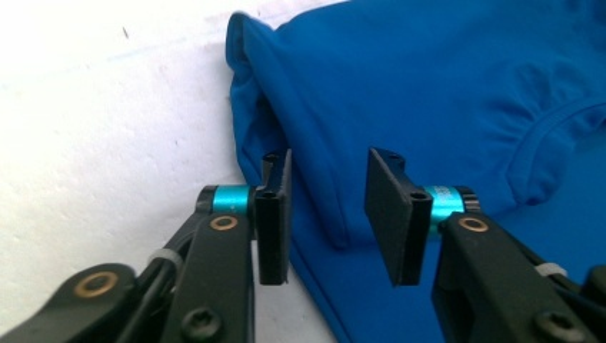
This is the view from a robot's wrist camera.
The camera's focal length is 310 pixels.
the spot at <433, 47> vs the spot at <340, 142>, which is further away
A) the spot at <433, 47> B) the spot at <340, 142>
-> A
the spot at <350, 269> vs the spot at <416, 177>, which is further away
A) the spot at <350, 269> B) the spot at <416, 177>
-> B
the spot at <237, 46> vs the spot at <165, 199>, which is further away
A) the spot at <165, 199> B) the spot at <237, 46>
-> B
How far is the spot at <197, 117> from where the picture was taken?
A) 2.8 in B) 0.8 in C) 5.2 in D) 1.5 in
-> C
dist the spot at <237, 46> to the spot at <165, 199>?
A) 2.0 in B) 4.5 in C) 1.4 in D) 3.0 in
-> D
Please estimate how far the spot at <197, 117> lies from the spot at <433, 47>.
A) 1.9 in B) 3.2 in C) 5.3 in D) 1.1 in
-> C
